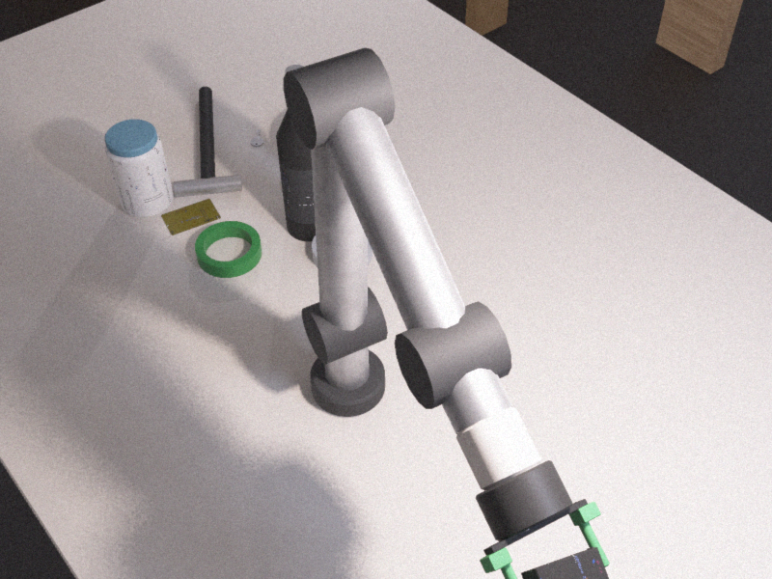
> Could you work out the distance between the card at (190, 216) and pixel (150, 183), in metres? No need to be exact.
That's roughly 0.1 meters.
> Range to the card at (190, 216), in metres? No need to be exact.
About 1.6 meters.
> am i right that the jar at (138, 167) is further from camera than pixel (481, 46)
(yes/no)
no
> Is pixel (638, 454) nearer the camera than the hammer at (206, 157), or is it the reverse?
Pixel (638, 454) sits closer.
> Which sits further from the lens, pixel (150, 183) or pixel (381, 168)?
The farther one is pixel (150, 183).
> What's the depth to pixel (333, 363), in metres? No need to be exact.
Pixel (333, 363) sits about 1.3 meters away.
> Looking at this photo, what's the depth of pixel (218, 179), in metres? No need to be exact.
It's roughly 1.6 meters from the lens.
